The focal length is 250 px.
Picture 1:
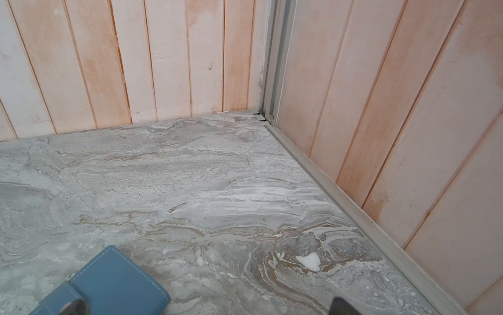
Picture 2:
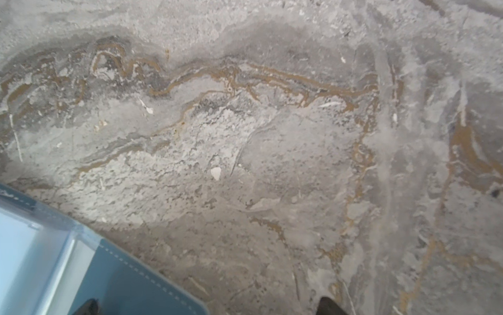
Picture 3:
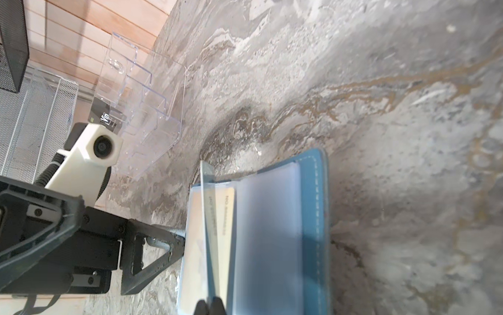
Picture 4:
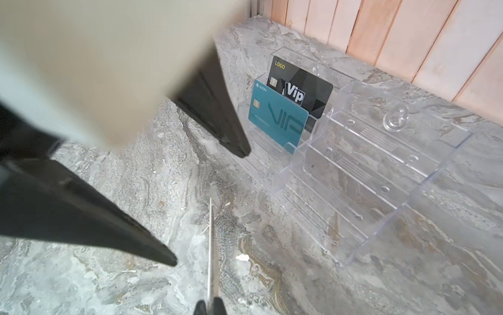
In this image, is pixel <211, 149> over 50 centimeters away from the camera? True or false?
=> False.
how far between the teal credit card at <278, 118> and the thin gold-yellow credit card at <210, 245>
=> About 15.9 centimeters.
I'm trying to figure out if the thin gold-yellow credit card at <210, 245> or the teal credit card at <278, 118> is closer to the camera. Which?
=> The thin gold-yellow credit card.
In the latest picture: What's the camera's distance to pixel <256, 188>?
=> About 30.3 centimeters.
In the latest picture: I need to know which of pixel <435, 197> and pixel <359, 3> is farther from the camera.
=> Pixel <359, 3>.
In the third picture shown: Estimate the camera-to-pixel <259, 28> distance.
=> About 21.4 centimeters.
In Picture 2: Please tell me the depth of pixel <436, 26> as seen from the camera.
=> About 15.3 centimeters.
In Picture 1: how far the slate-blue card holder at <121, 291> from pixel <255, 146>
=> About 26.8 centimeters.
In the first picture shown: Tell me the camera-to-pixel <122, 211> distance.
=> About 25.5 centimeters.
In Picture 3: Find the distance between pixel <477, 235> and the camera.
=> About 9.0 centimeters.
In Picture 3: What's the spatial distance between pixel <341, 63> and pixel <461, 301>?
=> About 10.6 centimeters.
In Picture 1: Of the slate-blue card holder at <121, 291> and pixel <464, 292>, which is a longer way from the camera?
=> Pixel <464, 292>.
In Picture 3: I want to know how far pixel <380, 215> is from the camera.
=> About 11.1 centimeters.
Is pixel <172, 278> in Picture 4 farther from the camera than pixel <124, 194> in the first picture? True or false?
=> False.
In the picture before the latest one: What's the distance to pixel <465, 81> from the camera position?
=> About 10.3 centimeters.
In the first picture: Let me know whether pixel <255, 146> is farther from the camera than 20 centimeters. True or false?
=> True.
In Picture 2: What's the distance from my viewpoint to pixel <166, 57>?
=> About 13.0 centimeters.
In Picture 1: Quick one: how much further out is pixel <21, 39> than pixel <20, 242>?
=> About 12.2 centimeters.
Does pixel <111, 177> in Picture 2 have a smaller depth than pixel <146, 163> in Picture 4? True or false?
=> True.
